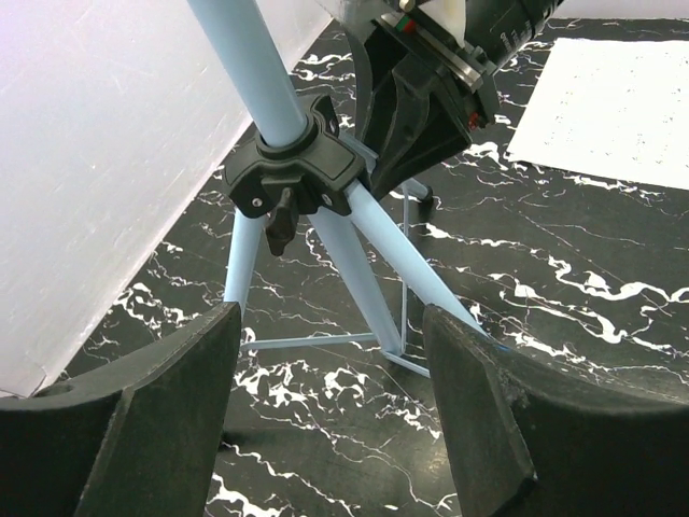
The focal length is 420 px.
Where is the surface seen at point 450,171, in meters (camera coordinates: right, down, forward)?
(0.133, -0.105, 0.493)

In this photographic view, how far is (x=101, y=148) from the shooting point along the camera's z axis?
19.07 inches

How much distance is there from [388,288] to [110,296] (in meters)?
0.36

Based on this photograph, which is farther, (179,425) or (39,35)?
(39,35)

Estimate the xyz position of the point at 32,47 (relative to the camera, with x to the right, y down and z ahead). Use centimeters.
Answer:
(-29.6, -20.9, 40.6)

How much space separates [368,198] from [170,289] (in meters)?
0.42

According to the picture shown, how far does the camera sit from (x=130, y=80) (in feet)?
1.61

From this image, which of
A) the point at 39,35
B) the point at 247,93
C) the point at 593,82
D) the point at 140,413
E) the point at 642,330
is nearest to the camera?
the point at 140,413

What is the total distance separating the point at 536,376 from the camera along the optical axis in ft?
0.27

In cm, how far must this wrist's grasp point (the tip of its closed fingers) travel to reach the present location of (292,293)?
32.3

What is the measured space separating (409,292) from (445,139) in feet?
0.66

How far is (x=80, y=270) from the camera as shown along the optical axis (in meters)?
0.50

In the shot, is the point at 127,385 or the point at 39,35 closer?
the point at 127,385

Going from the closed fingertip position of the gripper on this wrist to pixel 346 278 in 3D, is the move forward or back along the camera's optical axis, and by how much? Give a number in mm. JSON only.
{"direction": "forward", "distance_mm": 92}

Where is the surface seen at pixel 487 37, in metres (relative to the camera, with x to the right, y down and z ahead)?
(0.074, -0.111, 0.206)

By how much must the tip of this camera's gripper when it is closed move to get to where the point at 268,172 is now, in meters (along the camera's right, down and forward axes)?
(-0.025, -0.053, 0.017)

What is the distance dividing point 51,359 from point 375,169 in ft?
1.53

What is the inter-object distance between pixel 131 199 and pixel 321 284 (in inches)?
10.77

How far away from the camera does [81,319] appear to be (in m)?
0.52

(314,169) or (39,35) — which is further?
(39,35)

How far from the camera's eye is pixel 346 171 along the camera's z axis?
0.16 m

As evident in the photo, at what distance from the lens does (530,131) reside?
1.600 feet

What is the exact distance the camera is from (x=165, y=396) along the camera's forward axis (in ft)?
0.27

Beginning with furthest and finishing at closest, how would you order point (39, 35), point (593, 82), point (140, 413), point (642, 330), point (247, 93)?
point (593, 82), point (39, 35), point (642, 330), point (247, 93), point (140, 413)

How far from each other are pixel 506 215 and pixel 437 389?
0.36m

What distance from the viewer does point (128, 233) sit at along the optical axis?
540 millimetres

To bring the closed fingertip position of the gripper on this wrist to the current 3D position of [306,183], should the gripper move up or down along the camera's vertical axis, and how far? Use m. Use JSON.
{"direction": "up", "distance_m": 0.049}
